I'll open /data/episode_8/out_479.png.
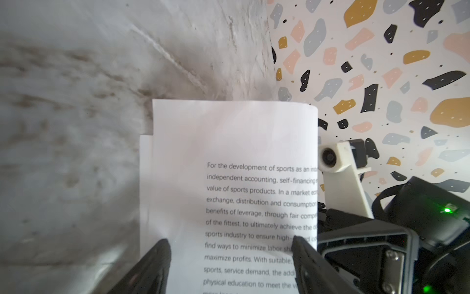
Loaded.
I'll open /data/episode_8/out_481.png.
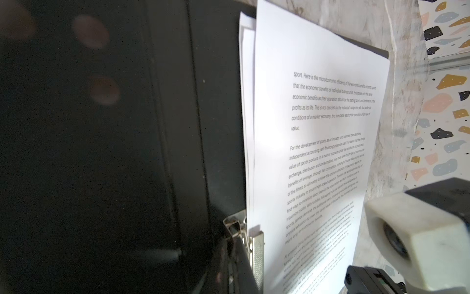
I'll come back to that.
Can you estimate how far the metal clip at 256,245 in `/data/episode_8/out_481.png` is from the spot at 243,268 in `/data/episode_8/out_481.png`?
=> Estimated: 4.5 cm.
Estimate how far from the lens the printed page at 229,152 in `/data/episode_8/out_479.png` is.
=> Looks like 9.1 cm.
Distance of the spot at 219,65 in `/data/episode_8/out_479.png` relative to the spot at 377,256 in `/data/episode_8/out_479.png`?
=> Estimated: 20.2 cm.
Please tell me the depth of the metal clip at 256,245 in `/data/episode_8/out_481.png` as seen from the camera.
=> Maybe 11.0 cm.
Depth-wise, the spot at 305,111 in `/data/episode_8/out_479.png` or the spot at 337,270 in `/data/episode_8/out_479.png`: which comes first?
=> The spot at 305,111 in `/data/episode_8/out_479.png` sits closer.
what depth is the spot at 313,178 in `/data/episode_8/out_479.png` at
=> Maybe 9.2 cm.
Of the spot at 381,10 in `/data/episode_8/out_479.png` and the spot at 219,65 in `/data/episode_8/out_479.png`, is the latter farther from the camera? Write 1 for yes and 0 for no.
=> 0
